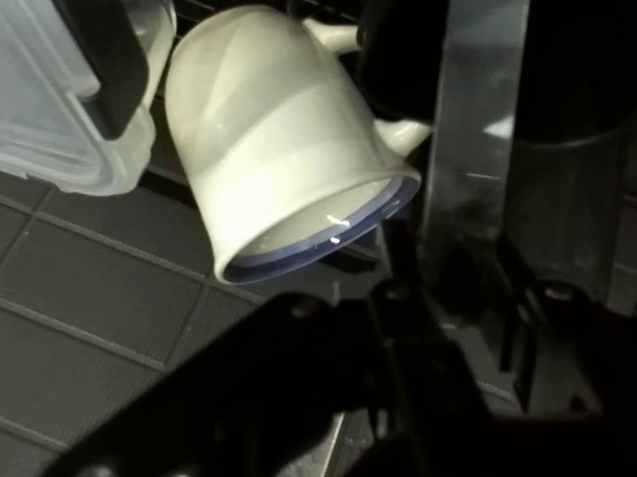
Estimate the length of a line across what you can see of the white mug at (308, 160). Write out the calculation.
True size ≈ 11.4 cm
Edges: (259, 5), (337, 249)
Size in pixels = √((337 − 259)² + (249 − 5)²) = 256 px
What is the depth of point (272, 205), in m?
0.227
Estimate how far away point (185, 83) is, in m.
0.253
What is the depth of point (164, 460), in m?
0.083
